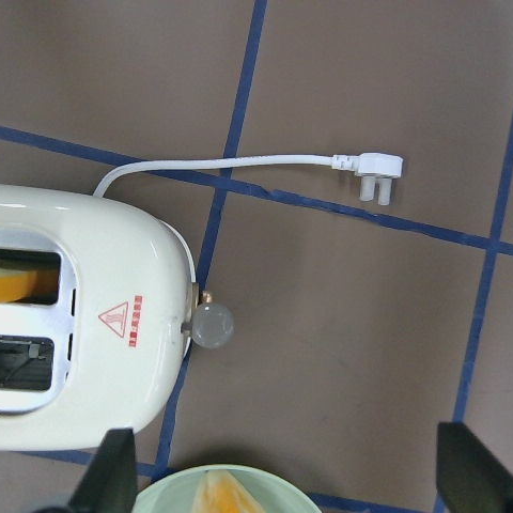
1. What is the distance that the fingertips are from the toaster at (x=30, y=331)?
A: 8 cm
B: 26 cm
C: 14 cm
C: 14 cm
